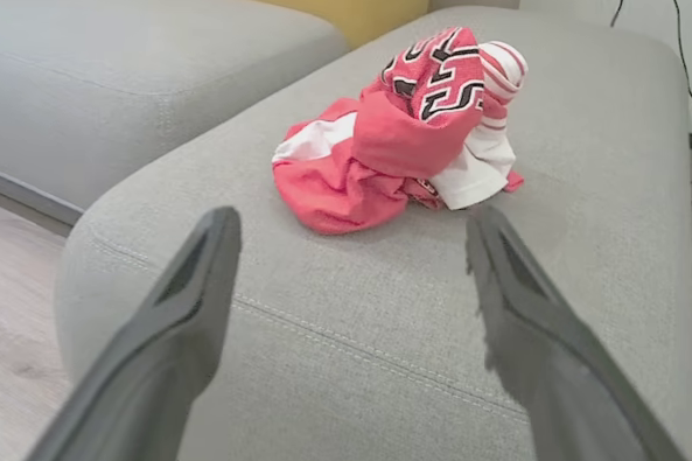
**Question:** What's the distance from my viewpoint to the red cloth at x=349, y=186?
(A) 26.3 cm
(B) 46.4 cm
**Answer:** B

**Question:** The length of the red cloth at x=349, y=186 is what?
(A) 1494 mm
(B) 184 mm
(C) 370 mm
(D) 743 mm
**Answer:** B

